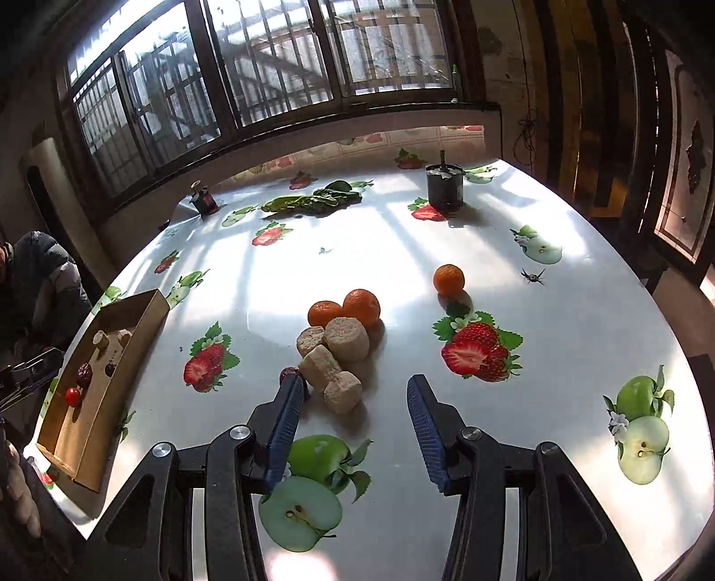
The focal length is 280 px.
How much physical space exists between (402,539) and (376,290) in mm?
230

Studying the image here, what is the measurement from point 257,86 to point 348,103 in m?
0.505

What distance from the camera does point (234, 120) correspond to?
1136 millimetres

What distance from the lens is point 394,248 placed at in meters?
0.335

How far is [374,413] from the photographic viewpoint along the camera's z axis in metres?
0.192

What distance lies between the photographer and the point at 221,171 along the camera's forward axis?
3.947 ft

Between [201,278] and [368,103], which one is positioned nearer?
[201,278]

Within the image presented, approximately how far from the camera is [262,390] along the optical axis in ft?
0.735

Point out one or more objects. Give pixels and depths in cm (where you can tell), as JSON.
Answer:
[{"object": "table", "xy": [559, 313], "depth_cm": 21.0}, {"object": "dark padded jacket", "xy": [43, 277]}, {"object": "small dark jar", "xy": [204, 200], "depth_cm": 63.6}, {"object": "black cup", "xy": [445, 186], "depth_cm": 36.3}, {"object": "dark date", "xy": [288, 373]}]

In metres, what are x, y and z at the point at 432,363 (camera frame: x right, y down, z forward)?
(0.063, 0.044, 0.211)

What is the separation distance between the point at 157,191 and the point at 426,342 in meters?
1.778

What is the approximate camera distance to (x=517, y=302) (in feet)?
0.765

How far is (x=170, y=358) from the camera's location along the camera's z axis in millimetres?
275

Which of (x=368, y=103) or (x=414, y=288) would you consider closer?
(x=414, y=288)

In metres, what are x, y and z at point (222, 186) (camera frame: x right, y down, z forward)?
(-0.389, -0.364, 0.694)

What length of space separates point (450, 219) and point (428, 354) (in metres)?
0.235

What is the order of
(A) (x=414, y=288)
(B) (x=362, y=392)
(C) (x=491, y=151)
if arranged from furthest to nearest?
1. (C) (x=491, y=151)
2. (A) (x=414, y=288)
3. (B) (x=362, y=392)

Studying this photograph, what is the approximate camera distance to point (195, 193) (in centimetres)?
62.0
